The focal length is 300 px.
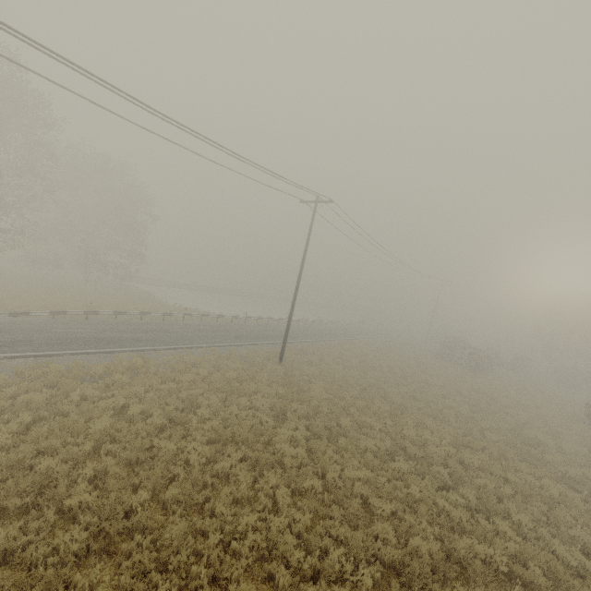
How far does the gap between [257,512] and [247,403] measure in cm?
571

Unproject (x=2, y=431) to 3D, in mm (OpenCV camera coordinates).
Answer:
(-8496, 3947, 8562)

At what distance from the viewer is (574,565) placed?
311 inches

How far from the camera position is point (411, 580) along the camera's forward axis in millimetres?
6684

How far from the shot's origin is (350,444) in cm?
1173

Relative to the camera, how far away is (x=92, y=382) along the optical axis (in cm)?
1301

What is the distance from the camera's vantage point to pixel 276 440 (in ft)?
36.2

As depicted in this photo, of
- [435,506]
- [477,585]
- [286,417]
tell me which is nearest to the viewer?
[477,585]

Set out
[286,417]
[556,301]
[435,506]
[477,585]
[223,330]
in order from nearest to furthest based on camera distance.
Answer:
[477,585] → [435,506] → [286,417] → [223,330] → [556,301]

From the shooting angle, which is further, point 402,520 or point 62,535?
point 402,520

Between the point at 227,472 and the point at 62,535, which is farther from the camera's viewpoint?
the point at 227,472

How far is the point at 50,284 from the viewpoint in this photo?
3206 cm

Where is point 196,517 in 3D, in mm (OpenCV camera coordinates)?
(-2418, 5411, 7199)

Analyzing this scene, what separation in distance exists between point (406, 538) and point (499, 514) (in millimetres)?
3899

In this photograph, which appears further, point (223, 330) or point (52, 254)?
point (52, 254)

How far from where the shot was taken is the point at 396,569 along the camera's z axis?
7109mm
